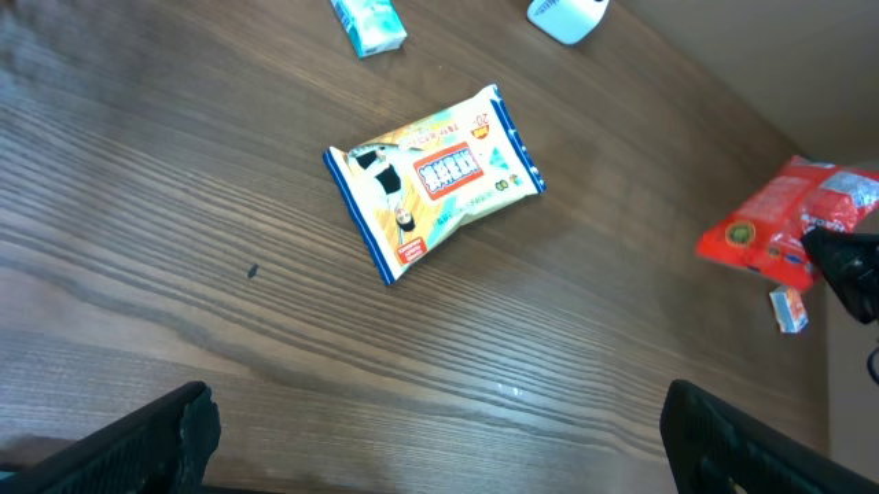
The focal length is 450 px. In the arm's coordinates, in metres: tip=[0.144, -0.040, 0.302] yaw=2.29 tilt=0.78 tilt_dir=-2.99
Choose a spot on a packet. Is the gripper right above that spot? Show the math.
Packet: at (447, 169)
Going straight down, the gripper lands at: (260, 346)
Error right in the image ≈ 0.161 m
Error up in the image ≈ 0.175 m
Image right, in the arm's axes = (cos(yaw), sin(yaw)) = (cos(2.29), sin(2.29)) = (-0.659, 0.752)
Image up, in the arm's axes = (-sin(yaw), cos(yaw)) = (-0.752, -0.659)
Move = error right × image right + error up × image up = 0.161 × (-0.659, 0.752) + 0.175 × (-0.752, -0.659) = (-0.238, 0.006) m
Goal = tip + move = (0.144, -0.040) + (-0.238, 0.006) = (-0.094, -0.034) m
Distance to move = √((-0.238)² + 0.006²) = 0.238 m
Lined up (within 0.02 m)? 0.238 ≥ 0.02, so no
